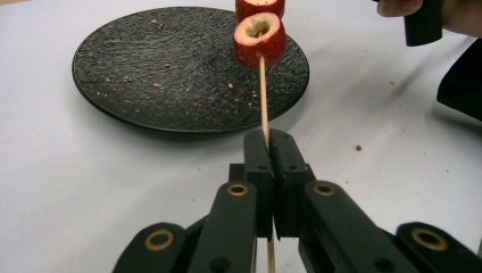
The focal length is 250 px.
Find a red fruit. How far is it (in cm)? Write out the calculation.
Location: (259, 34)
Edge pixels: (234, 46), (285, 36)
Span in pixels = √((285 - 234)² + (46 - 36)²) = 52 px
Physical span ≈ 2.9 cm
Depth = focal length × physical span / span in pixels = 250 × 2.9 / 52 = 13.9 cm
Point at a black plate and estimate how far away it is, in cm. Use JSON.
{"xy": [159, 73], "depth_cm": 22.5}
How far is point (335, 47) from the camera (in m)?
0.316
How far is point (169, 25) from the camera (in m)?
0.276
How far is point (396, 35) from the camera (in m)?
0.357
